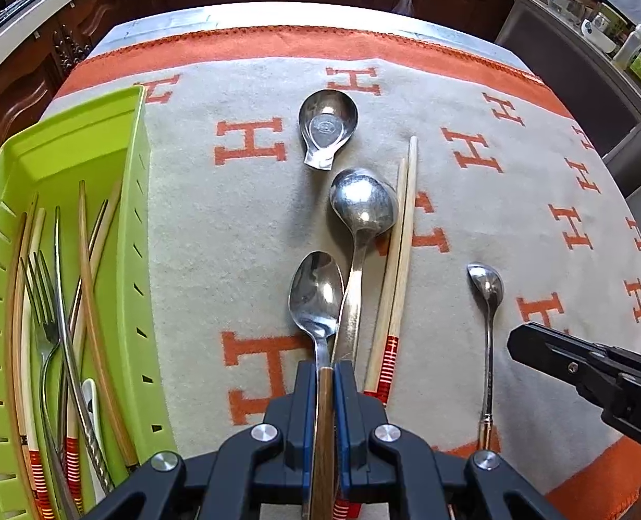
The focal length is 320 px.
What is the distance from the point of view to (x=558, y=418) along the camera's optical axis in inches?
5.61

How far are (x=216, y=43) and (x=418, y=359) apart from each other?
0.337m

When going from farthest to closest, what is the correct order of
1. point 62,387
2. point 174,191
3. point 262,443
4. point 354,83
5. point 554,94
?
point 554,94, point 354,83, point 174,191, point 62,387, point 262,443

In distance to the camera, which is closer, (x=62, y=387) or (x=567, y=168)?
(x=62, y=387)

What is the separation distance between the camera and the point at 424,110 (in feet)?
0.806

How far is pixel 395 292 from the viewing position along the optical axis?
6.35 inches

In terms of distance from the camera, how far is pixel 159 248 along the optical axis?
0.159 m

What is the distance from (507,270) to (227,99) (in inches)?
9.27

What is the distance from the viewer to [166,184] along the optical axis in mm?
178

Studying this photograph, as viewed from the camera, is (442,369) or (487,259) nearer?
(442,369)

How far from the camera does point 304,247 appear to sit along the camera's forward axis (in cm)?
17.0

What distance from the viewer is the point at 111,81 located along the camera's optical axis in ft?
0.741

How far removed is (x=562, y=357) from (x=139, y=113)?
0.246 meters

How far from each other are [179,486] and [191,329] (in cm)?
9.4

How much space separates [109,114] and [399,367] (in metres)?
0.231

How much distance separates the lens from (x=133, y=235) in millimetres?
128

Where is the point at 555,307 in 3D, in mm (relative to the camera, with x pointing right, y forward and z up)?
(164, 178, -29)

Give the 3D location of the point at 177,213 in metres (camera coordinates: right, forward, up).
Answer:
(-0.082, 0.170, 0.028)

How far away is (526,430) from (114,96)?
0.321 metres

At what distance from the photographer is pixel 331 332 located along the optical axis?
0.142 metres

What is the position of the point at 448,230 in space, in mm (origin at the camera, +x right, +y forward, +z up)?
(80, 189, 19)

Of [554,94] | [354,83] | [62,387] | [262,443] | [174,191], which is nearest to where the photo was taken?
[262,443]
